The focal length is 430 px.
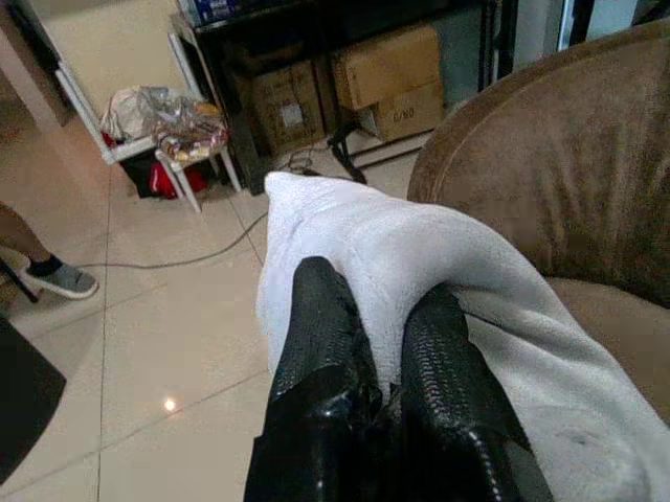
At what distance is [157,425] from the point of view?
42.45 inches

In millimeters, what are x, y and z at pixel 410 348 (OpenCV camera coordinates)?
(12, 15, 65)

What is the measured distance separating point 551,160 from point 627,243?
0.529ft

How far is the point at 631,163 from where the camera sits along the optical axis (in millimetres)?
572

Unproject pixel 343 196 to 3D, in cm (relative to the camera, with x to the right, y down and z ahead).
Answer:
(0.3, -1.7, 14.4)

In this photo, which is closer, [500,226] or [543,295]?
[543,295]

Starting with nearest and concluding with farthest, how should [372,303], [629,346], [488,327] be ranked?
[372,303]
[488,327]
[629,346]

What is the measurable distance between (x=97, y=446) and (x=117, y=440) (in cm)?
5.2

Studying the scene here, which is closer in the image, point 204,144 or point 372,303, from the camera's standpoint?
point 372,303

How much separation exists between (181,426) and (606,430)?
1.14 metres

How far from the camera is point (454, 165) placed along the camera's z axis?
0.63 meters

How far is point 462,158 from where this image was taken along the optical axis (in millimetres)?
627

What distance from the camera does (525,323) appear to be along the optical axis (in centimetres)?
10.2

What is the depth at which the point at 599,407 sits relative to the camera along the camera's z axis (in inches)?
3.70

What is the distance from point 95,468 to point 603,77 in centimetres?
129.8

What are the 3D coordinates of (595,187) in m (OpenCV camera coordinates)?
(0.369, -0.085, 0.600)

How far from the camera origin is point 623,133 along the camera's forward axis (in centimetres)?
57.0

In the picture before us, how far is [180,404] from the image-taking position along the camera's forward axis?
1.11 meters

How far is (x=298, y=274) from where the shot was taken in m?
0.08

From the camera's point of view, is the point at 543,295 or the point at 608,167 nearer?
the point at 543,295

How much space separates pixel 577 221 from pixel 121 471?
1.10m

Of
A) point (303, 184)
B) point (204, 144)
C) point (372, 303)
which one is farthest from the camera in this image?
point (204, 144)

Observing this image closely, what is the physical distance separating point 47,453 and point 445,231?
1.37 meters
